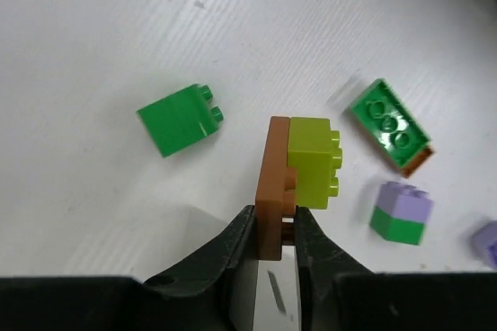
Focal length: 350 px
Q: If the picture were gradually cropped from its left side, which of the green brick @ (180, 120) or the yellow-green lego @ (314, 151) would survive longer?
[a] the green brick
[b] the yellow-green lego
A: [b] the yellow-green lego
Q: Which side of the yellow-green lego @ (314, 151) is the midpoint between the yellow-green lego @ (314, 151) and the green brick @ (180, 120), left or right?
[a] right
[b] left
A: [b] left
